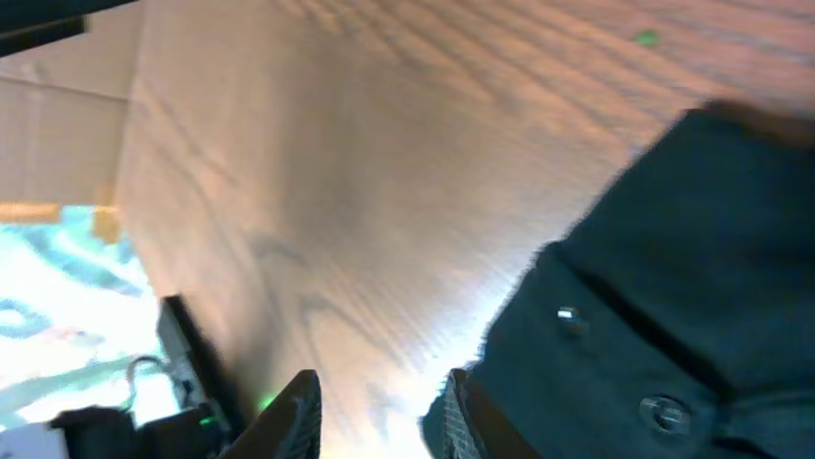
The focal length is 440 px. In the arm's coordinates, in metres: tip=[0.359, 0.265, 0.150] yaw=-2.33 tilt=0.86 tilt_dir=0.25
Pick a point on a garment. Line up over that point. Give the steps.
Garment: pixel (648, 371)
Going straight down, the gripper lands at: (583, 328)
Error right in the picture: about 0.023 m
Error up in the picture: about -0.013 m
Picture right, in the arm's axes = (cos(yaw), sin(yaw)) = (cos(-2.33), sin(-2.33)) = (-0.688, -0.725)
Picture up, in the arm's axes = (-sin(yaw), cos(yaw)) = (0.725, -0.688)
Move = error right * picture right + error up * picture up = 0.023 * (-0.688, -0.725) + (-0.013) * (0.725, -0.688) = (-0.025, -0.008) m
Goal = tip + move = (0.359, 0.265) + (-0.025, -0.008) = (0.334, 0.257) m
Distance to move = sqrt((-0.025)^2 + (-0.008)^2) = 0.026 m
Lined up to begin with (within 0.02 m)? 0.026 >= 0.02, so no
